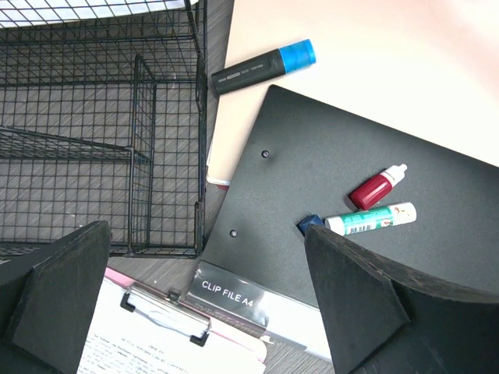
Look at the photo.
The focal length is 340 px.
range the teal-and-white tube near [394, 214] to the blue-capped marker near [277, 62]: 19 centimetres
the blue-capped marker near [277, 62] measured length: 11 centimetres
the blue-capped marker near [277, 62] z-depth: 34 centimetres
